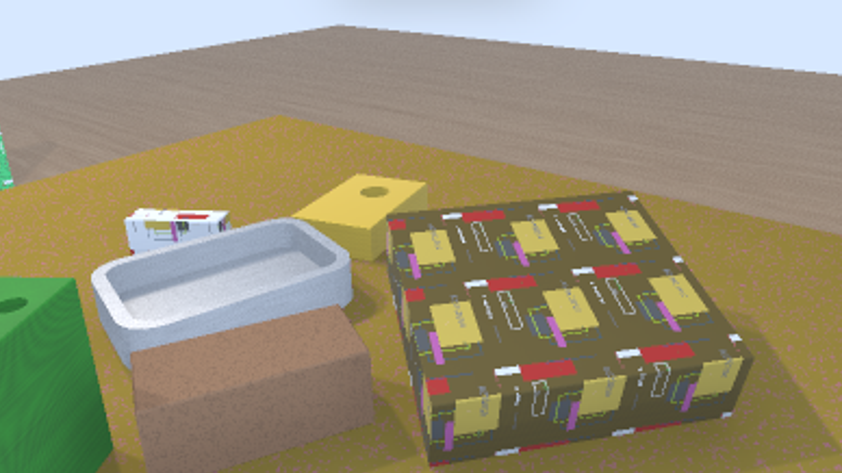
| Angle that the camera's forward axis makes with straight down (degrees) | 66 |
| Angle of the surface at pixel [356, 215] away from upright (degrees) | 88 |
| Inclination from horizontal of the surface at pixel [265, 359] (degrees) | 0 |
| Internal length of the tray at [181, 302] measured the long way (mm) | 111 |
